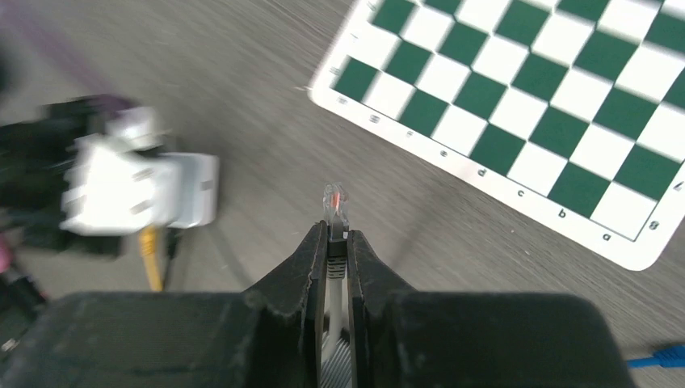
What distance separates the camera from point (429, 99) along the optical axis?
0.328 m

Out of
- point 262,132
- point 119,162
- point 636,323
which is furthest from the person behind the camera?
point 262,132

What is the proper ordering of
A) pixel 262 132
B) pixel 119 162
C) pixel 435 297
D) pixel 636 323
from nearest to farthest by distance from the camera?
pixel 435 297 < pixel 119 162 < pixel 636 323 < pixel 262 132

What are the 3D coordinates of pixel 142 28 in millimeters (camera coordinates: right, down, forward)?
(-239, -197, 409)

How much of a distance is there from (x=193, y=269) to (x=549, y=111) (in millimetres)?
379

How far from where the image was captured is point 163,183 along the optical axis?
22.4cm

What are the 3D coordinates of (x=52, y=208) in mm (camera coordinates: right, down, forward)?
(-204, 9, 241)

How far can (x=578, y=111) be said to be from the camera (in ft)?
0.982

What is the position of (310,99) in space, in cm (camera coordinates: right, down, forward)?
(-3.5, -9.8, 35.6)

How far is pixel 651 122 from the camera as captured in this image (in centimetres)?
28.6

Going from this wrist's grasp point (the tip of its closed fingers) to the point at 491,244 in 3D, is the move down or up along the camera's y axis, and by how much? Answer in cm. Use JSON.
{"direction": "down", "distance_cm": 2.7}

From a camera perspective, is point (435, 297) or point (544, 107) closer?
point (435, 297)

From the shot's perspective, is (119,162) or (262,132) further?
(262,132)

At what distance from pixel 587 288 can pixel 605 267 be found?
22 mm

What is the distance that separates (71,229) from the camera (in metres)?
0.260

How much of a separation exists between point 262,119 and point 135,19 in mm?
214

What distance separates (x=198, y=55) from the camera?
38.9 cm

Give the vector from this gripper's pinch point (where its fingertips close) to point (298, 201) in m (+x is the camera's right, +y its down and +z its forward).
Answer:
(-0.043, -0.010, 0.201)

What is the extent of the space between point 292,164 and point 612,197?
287mm

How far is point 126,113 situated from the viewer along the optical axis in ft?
0.810

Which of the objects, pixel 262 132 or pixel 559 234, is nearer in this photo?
pixel 559 234

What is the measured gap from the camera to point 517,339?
3.2 cm

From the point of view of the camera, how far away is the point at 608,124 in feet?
0.962

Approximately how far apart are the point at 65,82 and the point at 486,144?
496 mm

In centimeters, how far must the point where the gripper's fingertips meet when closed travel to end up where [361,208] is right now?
18.7

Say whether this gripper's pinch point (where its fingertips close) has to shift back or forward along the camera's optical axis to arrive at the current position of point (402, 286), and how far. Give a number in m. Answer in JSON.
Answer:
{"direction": "back", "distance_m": 0.061}

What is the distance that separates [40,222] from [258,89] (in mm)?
220
